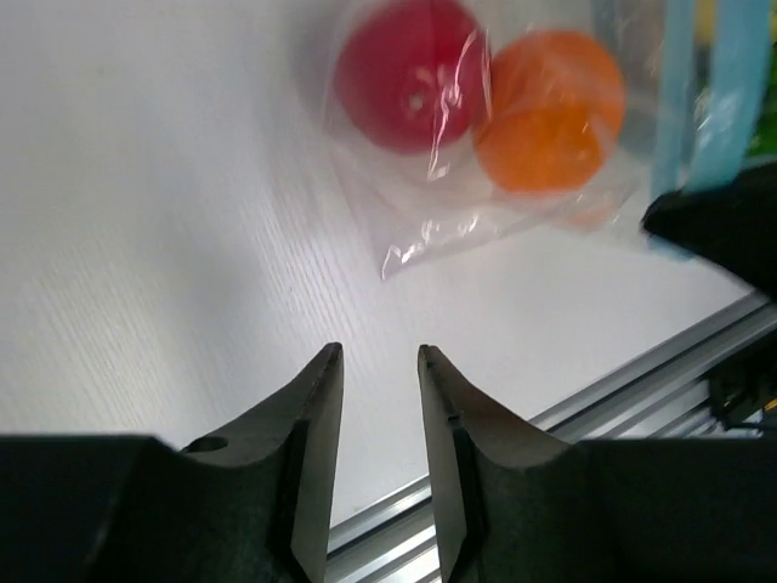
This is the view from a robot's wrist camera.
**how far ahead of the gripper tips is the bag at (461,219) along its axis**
Around 6.4 inches forward.

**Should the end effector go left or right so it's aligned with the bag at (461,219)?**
The bag at (461,219)? right.

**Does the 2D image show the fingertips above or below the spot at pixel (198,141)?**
In the 2D image, the fingertips are below the spot at pixel (198,141).

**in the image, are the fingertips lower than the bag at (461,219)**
Yes.

